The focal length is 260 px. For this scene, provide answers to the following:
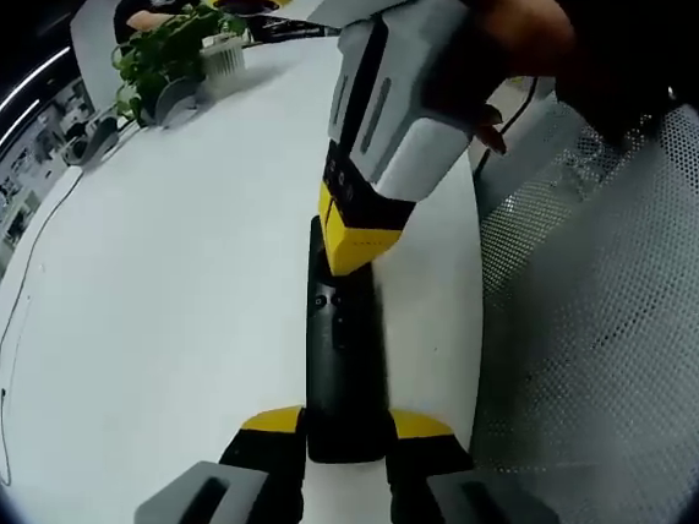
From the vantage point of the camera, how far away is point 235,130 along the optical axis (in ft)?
0.965

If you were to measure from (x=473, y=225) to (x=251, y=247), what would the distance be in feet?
0.558

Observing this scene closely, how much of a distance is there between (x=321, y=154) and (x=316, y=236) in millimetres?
119

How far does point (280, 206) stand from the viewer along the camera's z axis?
0.663ft

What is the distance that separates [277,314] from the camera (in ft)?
0.495

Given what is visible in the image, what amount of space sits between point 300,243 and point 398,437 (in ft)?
0.455

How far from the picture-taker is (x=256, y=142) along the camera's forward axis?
0.267 meters

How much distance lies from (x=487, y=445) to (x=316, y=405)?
0.322ft

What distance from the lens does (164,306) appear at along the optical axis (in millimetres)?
153

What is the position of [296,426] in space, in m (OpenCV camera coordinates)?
(-0.020, 0.061, 0.081)

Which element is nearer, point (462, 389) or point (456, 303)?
point (462, 389)

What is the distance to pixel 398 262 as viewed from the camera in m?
0.170

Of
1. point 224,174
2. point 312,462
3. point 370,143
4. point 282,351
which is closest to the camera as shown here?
point 370,143

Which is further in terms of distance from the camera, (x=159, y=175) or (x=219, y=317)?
(x=159, y=175)

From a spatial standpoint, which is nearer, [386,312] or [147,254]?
[386,312]

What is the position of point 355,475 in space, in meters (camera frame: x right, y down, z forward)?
(0.003, 0.108, 0.099)

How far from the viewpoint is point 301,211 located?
0.198 metres

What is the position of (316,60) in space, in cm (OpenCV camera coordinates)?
(-8.5, -53.4, 52.7)

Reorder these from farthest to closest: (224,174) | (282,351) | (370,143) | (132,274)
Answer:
(224,174) → (132,274) → (282,351) → (370,143)

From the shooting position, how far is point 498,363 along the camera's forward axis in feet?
0.410

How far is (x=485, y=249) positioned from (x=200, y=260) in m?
0.216

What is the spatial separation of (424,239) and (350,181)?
10.2 centimetres

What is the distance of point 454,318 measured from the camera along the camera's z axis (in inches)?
5.78
